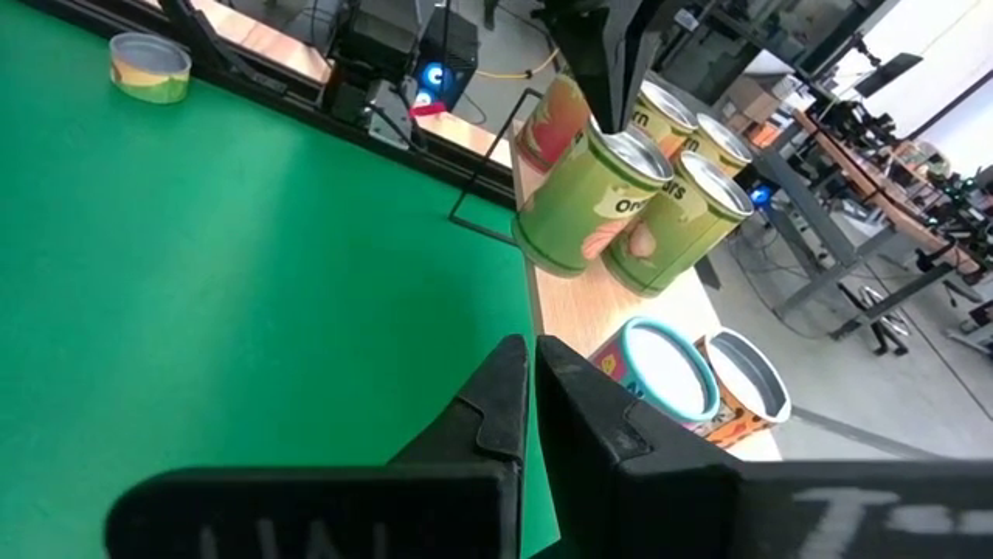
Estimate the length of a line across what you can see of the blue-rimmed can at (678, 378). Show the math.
True size ≈ 6.5 cm
Endpoints: (614, 336), (717, 404)
Apparent size = √((717 − 614)² + (404 − 336)²) = 123 px
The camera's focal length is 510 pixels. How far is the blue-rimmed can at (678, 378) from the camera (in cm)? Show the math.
Distance = focal length × true size / apparent size = 510 × 6.5 / 123 = 27.0 cm
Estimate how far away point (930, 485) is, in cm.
3.5
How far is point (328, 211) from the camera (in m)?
0.51
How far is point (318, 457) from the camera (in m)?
0.35
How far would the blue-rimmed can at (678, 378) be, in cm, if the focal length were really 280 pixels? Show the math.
Distance = focal length × true size / apparent size = 280 × 6.5 / 123 = 14.8 cm
